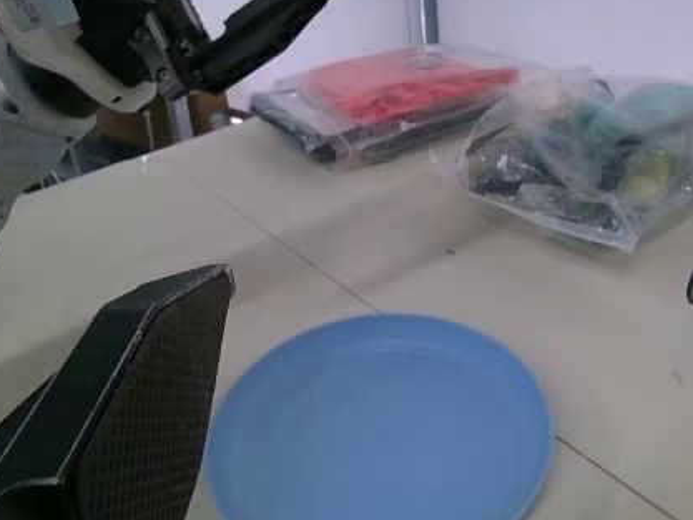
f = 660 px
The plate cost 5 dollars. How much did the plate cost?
5 dollars
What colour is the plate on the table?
The plate is blue.
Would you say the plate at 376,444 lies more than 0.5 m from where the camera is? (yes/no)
No
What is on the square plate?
The plate is round, and it's empty.
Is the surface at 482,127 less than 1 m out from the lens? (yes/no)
Yes
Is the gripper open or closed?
It looks open.
